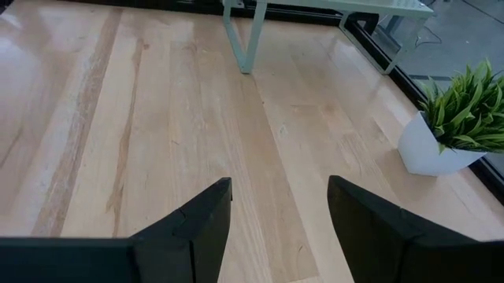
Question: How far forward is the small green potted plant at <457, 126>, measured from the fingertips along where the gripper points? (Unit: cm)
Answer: 17.5 cm

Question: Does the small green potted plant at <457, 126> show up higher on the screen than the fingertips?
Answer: yes

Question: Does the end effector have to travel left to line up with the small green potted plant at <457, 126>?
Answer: no

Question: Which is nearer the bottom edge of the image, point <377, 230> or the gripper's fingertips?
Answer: point <377, 230>

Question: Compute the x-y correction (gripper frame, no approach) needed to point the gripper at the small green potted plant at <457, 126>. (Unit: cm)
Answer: right by 21.8 cm, down by 2.6 cm

